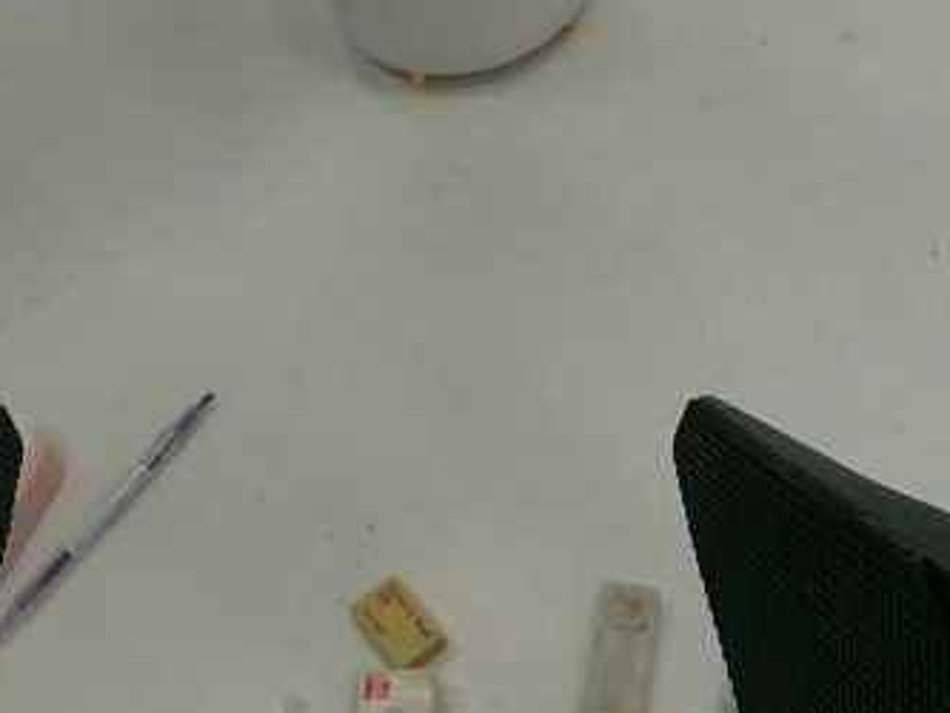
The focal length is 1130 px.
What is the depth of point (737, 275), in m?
0.497
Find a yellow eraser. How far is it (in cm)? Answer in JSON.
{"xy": [395, 620], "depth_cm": 42.2}
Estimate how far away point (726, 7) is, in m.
0.602
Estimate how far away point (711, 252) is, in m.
0.506
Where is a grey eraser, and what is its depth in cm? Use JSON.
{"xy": [629, 608], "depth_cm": 40.9}
